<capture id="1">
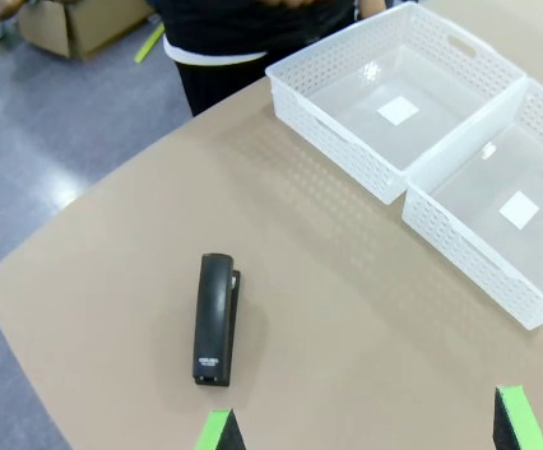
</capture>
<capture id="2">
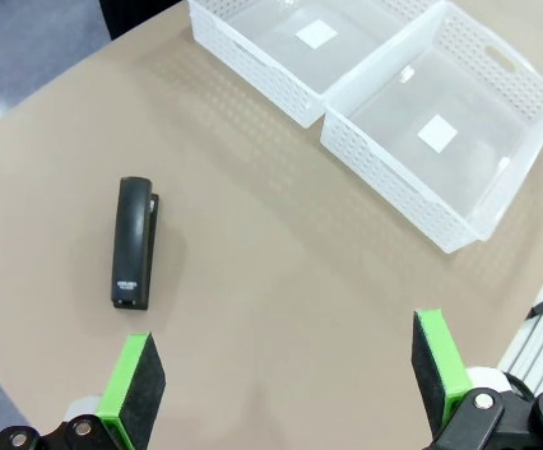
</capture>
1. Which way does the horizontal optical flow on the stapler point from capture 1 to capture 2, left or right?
left
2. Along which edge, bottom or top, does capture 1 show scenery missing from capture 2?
top
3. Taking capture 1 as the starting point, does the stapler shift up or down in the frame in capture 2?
up
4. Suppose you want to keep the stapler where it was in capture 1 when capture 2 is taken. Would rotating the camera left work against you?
no
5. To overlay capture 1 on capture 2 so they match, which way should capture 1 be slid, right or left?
left
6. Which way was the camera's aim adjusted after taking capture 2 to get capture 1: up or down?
up
